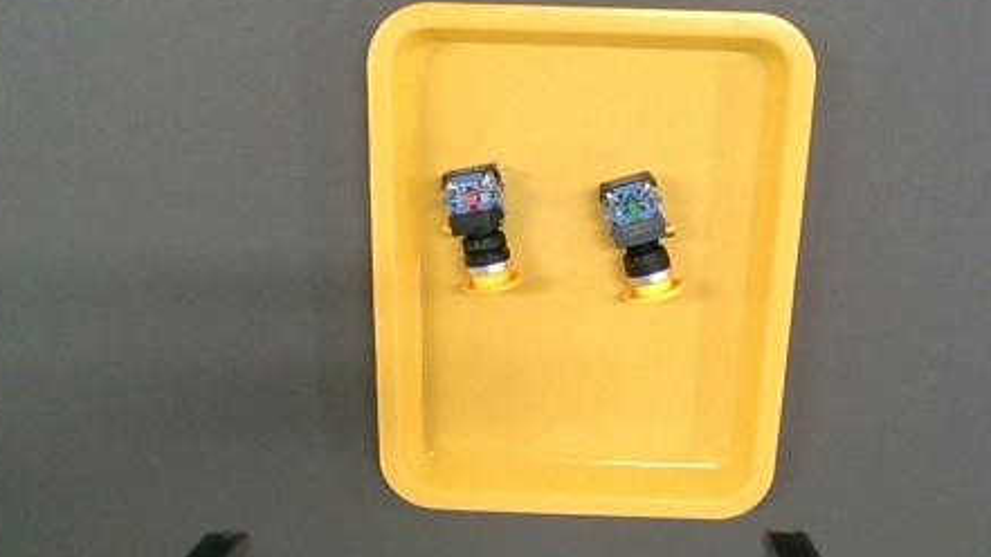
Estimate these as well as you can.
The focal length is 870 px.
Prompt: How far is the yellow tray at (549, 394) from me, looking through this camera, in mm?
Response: 599 millimetres.

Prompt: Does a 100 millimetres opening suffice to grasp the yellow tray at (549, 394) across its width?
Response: No.

